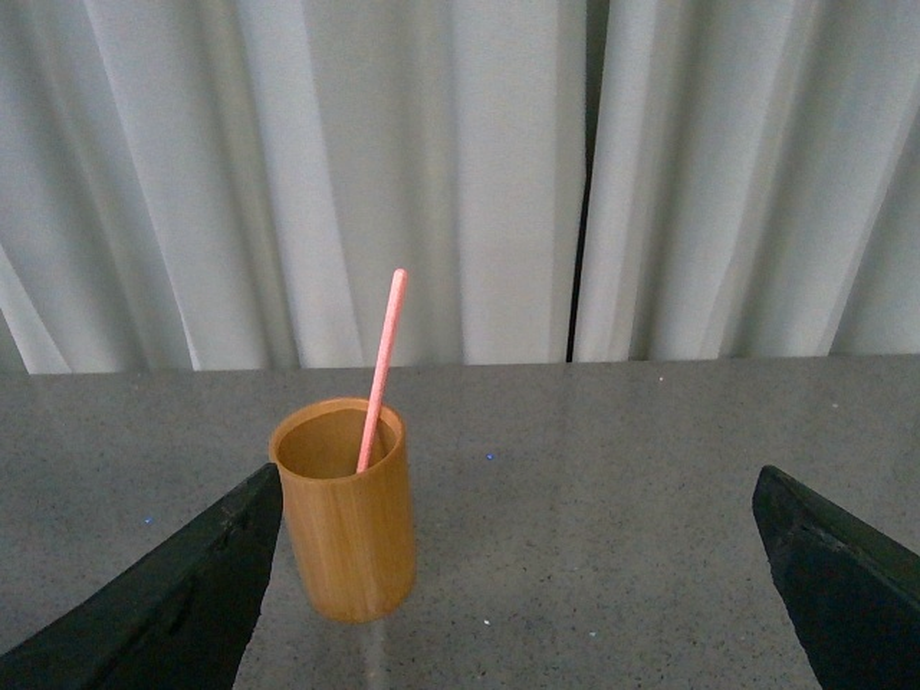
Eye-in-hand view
Does the holder at (345, 518) sit on the left-hand side of the gripper in this picture? True or false?
True
For this frame, decide whether the end effector is aligned with the chopstick at (380, 365) to within 2 inches. True or false?
False
Advance the TCP 10 inches along its approach direction: would it remain short of the holder at (345, 518)? True or false?
False
Vertical offset of the holder at (345, 518) w.r.t. gripper axis, gripper frame. Report lengths in inches. No need to be exact.
It's 7 inches down.
How far is the chopstick at (380, 365) in front of your fingers, counting only the direction they point in inches? No need to be exact.
9 inches along the approach axis.
